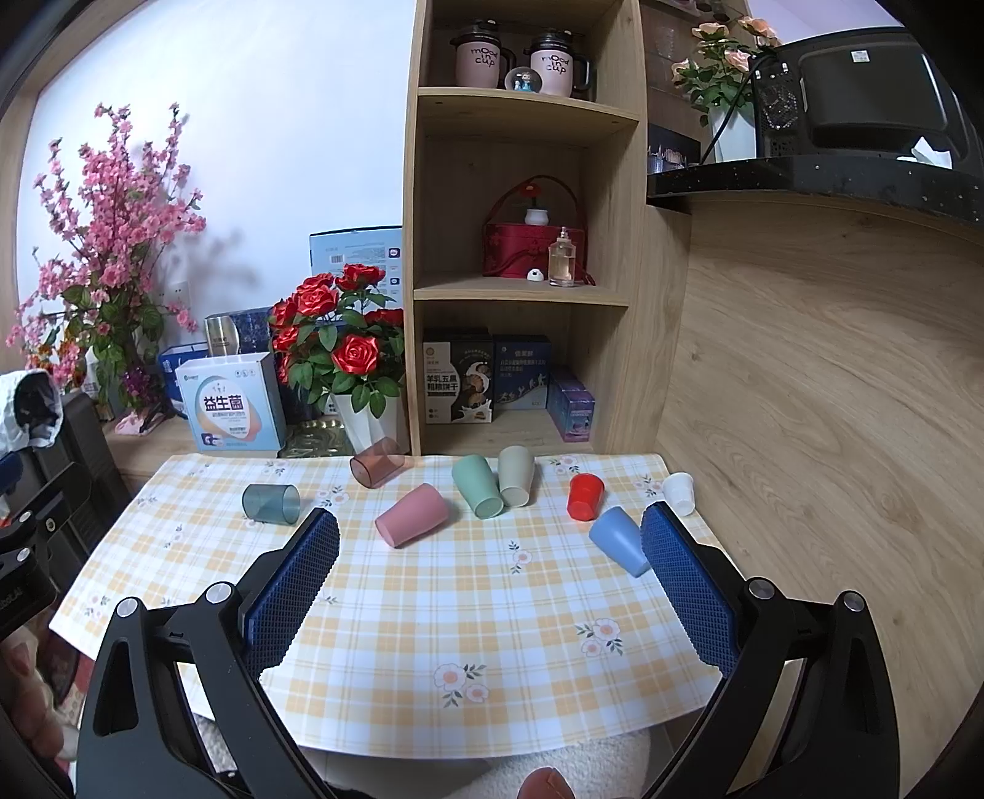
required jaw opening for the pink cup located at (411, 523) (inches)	3
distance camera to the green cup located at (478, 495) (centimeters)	62
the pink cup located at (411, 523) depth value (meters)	0.56
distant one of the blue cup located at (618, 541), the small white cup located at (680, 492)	small white cup
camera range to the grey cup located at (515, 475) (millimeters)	666
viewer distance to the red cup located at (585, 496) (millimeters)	629
